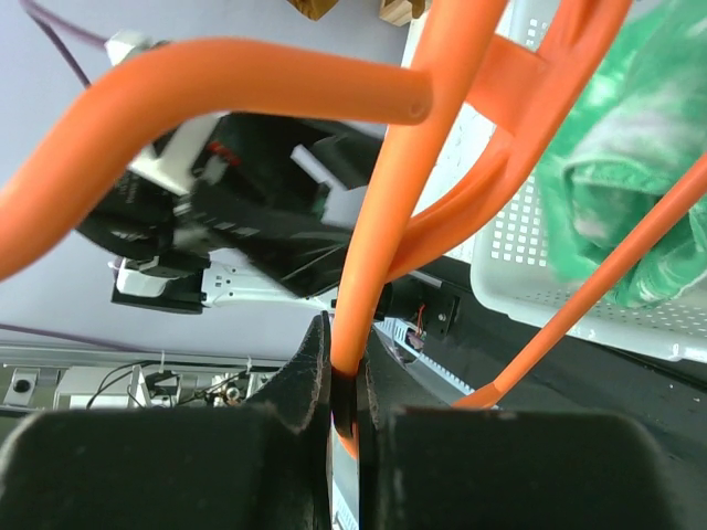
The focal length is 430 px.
(1) When you look at this picture and think about how far things are from the camera, which would you say is nearer, the surface at (455, 387) or the surface at (355, 163)?
Solution: surface at (355, 163)
(2) Of the two, the surface at (503, 229) and the surface at (408, 165), which one is farther back?
Solution: surface at (503, 229)
(3) Compared with the surface at (462, 145), is the surface at (548, 476) closer to the camera?
Solution: yes
(4) please estimate depth for the surface at (464, 161)
In centimetres, please. Number only.
Solution: 64.8
(5) How much is the distance from the surface at (464, 161) to the surface at (548, 476), in centimetres? Number only.
Solution: 65.9
